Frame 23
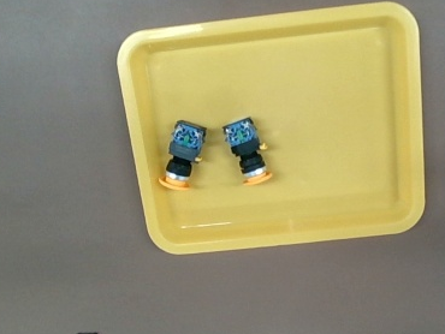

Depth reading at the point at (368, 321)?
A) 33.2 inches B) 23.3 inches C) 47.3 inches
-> B
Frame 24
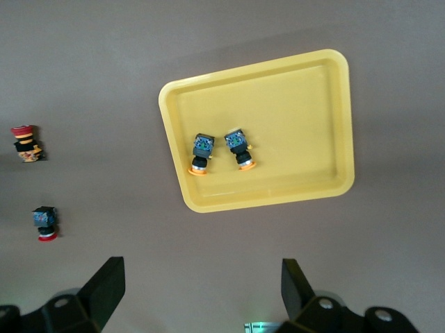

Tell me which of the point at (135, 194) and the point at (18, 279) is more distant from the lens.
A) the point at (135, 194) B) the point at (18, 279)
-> B
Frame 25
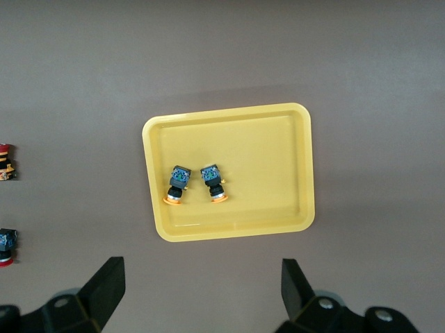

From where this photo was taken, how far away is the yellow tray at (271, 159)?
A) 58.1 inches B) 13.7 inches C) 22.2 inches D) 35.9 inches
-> C
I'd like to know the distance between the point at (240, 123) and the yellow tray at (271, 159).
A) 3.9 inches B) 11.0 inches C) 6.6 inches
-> A
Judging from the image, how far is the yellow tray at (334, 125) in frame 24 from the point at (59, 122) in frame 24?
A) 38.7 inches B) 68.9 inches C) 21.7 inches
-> C
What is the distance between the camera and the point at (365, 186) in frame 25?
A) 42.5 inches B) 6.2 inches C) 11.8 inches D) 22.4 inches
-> D
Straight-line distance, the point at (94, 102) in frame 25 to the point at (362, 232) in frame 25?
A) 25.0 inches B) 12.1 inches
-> A
